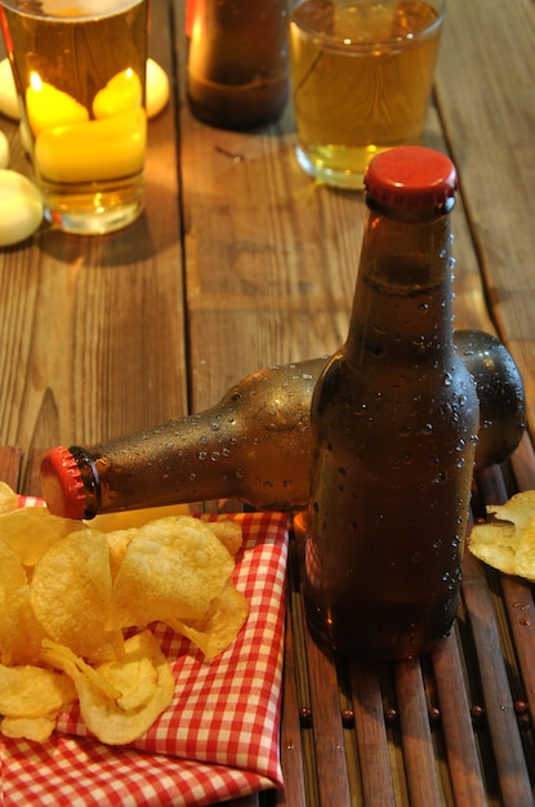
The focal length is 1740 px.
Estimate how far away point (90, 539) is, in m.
0.66
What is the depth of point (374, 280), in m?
0.59
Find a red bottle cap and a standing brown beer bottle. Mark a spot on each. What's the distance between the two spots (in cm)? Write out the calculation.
Red bottle cap: at (410, 178), depth ≈ 56.7 cm
Standing brown beer bottle: at (395, 429), depth ≈ 61.6 cm
Gap across the image ≈ 8.3 cm
Depth gap = 61.6 - 56.7 = 4.9 cm
Straight-line distance = √(gap across the image² + depth gap²) = √(8.3² + 4.9²) = 9.6 cm
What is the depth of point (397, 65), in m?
0.92
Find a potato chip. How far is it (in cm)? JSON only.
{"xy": [133, 692], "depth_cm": 65.0}
